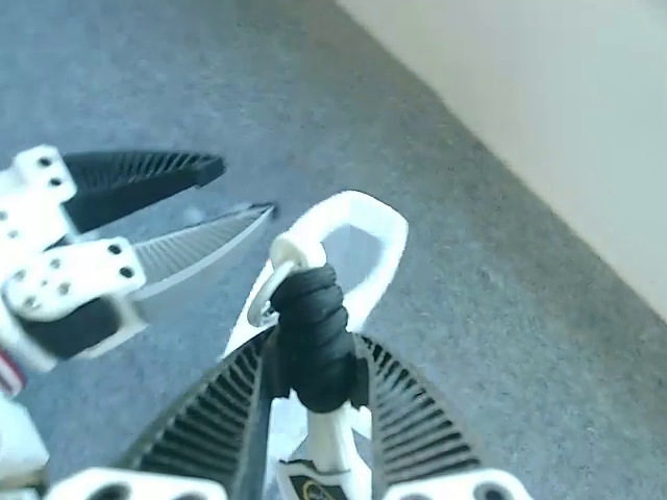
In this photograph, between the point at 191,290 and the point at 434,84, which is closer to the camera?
the point at 191,290

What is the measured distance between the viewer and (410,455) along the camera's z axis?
8.5 centimetres

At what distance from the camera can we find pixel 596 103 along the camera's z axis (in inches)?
16.75

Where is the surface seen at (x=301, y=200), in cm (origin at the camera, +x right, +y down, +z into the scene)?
(-4.3, -4.8, 45.1)

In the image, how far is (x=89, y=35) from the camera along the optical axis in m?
0.493

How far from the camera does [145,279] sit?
18.0cm

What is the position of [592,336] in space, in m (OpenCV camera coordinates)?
(0.238, 0.084, 0.456)

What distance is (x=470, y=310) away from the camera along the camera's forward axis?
437 mm

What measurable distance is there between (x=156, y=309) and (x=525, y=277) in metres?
0.387

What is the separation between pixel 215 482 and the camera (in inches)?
3.05

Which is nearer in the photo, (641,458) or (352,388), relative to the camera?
(352,388)

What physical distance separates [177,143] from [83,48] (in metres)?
0.154

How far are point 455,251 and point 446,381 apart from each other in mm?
133

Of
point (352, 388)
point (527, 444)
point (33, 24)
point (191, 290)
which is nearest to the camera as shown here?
point (352, 388)

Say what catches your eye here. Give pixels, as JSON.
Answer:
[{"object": "black braided cord", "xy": [311, 314]}, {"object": "small metal ring", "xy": [269, 284]}]

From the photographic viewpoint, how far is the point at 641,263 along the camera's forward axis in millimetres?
471

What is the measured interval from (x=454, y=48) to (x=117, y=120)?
35.1 centimetres

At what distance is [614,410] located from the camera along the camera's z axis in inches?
16.64
